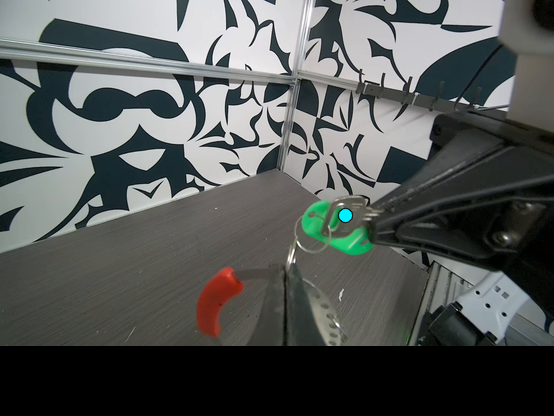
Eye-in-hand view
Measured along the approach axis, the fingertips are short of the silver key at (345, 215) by 14mm.
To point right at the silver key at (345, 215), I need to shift 32mm to the right and 23mm up.
